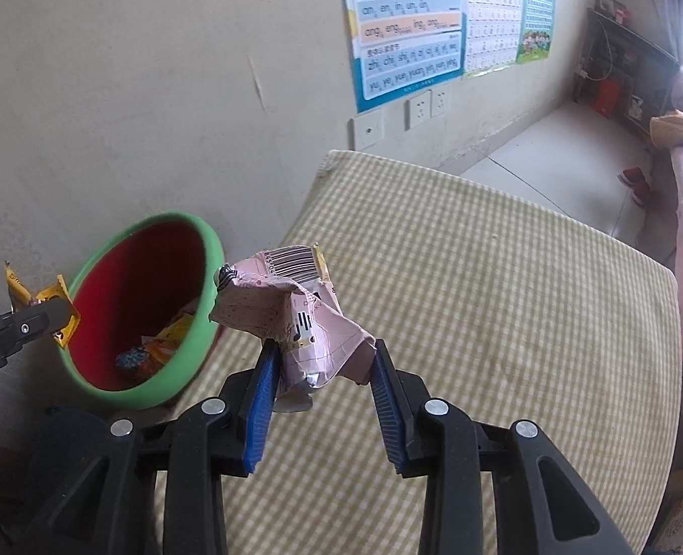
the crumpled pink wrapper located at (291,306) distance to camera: 11.1 cm
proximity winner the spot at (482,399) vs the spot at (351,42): the spot at (482,399)
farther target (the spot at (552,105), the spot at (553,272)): the spot at (552,105)
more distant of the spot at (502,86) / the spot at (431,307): the spot at (502,86)
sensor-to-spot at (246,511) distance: 19.1 cm
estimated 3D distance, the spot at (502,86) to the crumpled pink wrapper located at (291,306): 116.8 cm
